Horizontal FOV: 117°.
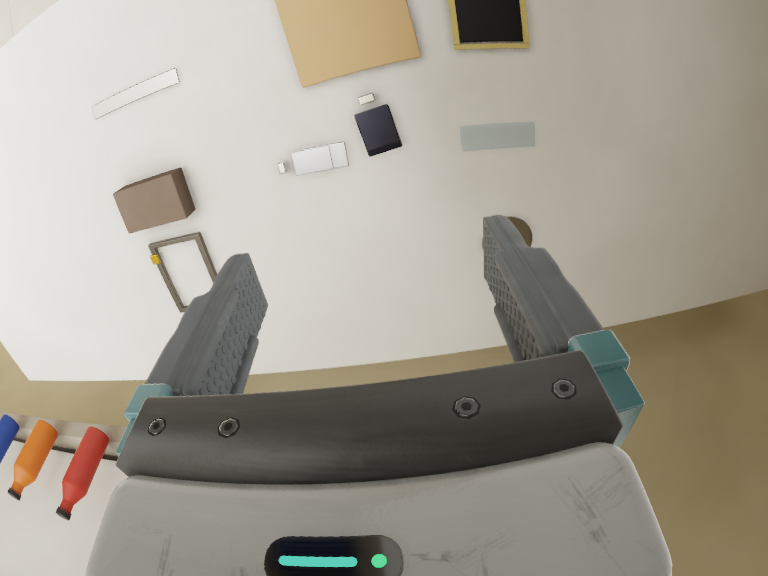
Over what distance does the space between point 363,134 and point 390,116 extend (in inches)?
1.40

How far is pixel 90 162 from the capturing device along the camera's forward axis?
0.382 m

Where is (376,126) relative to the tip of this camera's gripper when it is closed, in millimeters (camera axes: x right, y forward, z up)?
(-2, 230, 165)

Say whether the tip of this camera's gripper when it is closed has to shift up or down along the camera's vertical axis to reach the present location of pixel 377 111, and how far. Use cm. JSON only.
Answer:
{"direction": "up", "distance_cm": 17.9}

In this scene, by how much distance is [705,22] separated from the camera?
0.280 meters

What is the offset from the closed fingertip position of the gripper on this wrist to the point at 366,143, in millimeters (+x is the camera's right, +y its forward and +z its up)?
(-13, 240, 149)

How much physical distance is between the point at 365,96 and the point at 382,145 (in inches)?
2.34

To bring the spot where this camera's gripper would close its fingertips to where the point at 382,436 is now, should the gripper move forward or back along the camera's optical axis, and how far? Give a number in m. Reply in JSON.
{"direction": "back", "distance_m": 0.095}

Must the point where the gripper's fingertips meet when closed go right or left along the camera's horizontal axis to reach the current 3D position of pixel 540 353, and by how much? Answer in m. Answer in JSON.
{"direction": "right", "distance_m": 0.048}

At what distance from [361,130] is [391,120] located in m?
0.034

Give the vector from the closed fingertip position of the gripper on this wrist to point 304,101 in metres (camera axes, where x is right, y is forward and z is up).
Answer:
(-0.080, 0.216, 0.193)

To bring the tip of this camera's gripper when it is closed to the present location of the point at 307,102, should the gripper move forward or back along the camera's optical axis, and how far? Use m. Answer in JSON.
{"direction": "forward", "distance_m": 0.217}

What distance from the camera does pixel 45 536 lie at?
46.2 cm

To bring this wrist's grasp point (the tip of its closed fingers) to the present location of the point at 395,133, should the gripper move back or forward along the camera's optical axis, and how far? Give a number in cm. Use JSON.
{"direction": "forward", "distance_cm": 23.4}

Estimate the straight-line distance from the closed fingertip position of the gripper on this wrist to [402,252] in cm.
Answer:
33.0

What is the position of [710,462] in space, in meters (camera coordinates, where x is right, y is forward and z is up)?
(0.726, 0.548, -0.388)

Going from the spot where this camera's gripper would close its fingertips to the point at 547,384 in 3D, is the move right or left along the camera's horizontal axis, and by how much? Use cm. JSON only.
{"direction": "right", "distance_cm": 3.5}

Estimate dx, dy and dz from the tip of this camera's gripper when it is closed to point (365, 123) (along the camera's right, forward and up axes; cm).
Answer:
(-1.3, 22.7, 16.8)

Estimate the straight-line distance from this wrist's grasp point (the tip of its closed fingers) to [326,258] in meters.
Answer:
0.337

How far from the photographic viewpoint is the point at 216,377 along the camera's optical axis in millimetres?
106
